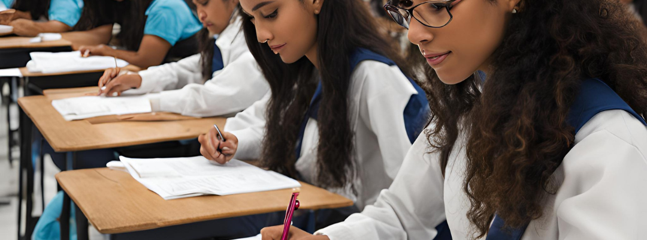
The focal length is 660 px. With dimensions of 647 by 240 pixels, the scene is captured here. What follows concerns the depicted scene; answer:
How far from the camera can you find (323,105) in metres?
1.79

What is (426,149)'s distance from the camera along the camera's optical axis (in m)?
1.24

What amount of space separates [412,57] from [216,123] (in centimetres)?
77

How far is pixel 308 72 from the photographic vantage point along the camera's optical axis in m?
1.92

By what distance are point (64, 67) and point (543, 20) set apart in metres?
2.18

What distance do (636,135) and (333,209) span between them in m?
0.96

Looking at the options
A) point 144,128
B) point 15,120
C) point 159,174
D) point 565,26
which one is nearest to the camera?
point 565,26

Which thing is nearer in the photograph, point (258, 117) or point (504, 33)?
point (504, 33)

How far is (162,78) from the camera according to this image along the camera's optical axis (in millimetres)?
2822

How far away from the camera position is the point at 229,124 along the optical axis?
2260 mm

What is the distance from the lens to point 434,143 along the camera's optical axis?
3.97 ft

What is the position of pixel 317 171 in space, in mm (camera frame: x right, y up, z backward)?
(-18, -143, -1830)

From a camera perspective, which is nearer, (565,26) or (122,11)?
(565,26)

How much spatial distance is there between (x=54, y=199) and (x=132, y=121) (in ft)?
1.19

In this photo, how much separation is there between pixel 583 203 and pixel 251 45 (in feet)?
4.12

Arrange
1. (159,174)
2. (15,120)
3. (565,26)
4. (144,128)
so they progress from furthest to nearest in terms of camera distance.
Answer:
(15,120) > (144,128) > (159,174) > (565,26)

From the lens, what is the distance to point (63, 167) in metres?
2.06

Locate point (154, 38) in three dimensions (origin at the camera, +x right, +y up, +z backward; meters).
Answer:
(-0.80, 0.39, -3.12)

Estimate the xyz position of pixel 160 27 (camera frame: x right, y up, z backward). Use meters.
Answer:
(-0.78, 0.44, -3.12)

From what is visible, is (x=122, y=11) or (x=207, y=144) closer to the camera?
(x=207, y=144)

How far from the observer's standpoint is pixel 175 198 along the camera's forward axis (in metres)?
1.49

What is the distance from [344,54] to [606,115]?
3.30 ft

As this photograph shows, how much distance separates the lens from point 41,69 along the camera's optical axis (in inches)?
96.4
